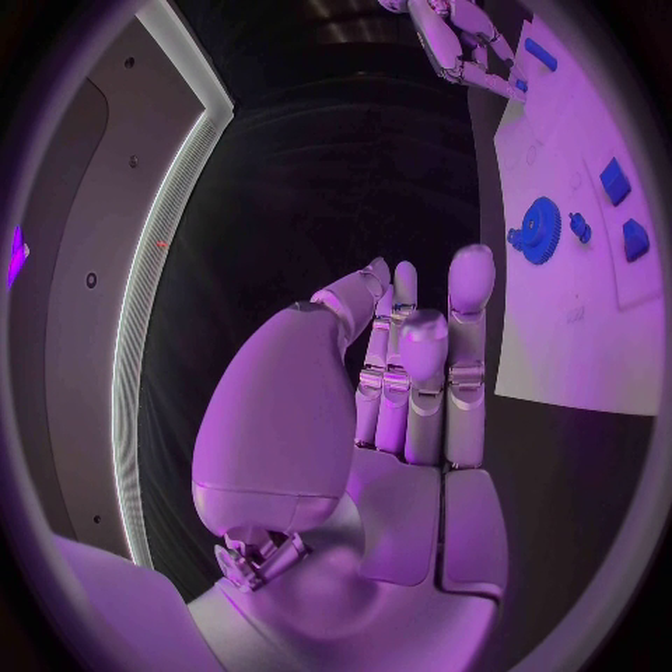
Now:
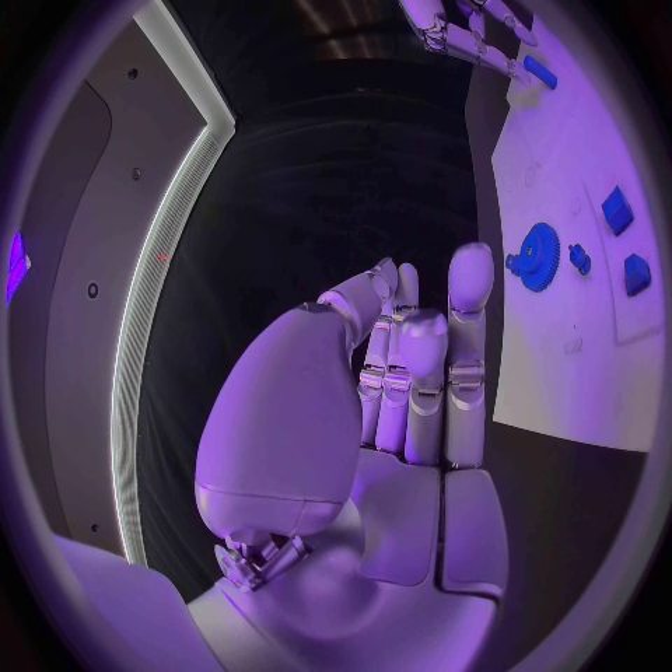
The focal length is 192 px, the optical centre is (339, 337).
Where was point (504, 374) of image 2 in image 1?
[508, 348]
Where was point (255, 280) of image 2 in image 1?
[255, 263]
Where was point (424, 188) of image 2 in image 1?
[426, 171]
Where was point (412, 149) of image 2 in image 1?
[413, 132]
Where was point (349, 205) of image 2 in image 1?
[350, 187]
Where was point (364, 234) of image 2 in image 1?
[365, 216]
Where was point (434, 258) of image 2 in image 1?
[436, 239]
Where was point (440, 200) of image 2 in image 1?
[442, 184]
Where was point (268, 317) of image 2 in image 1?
[268, 299]
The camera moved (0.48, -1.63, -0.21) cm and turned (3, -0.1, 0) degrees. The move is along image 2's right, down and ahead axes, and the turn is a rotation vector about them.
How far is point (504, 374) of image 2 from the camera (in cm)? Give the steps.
Match in image 1: (508, 348)
Lens distortion: too large to triangulate
Depth ~ 19.0 cm
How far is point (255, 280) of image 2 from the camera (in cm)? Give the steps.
Match in image 1: (255, 263)
Lens distortion: too large to triangulate
Depth ~ 76.4 cm
